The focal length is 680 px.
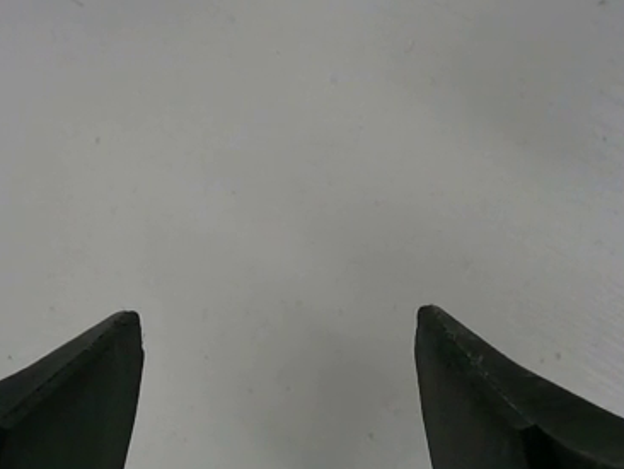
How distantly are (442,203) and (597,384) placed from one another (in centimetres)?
9.4

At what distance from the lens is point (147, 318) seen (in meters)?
0.358

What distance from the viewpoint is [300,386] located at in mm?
317

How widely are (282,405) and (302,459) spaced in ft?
0.088

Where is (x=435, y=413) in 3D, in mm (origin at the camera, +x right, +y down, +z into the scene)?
(23, 34, 127)

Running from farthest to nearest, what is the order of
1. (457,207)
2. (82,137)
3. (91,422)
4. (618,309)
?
1. (82,137)
2. (457,207)
3. (618,309)
4. (91,422)

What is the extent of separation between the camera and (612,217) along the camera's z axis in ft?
0.846

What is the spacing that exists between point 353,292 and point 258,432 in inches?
3.39

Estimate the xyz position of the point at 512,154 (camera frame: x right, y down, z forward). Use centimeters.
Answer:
(8.1, -3.2, 27.4)

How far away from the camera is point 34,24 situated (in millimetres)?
398

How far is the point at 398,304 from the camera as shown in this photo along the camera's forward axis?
296 millimetres

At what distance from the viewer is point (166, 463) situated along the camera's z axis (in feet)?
1.157

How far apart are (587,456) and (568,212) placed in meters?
0.212

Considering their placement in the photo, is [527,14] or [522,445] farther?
[527,14]

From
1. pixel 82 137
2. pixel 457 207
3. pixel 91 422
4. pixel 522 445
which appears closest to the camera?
pixel 522 445

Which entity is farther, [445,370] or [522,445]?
[445,370]

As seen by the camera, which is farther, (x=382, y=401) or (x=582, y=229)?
(x=382, y=401)

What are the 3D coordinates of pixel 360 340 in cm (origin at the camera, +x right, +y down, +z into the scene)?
(2.2, 4.8, 30.4)

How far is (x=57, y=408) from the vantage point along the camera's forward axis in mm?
97

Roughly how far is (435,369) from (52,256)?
0.318 meters

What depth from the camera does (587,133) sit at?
26.2 centimetres

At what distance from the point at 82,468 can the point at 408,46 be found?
0.771 feet

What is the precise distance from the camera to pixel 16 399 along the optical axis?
0.094 meters
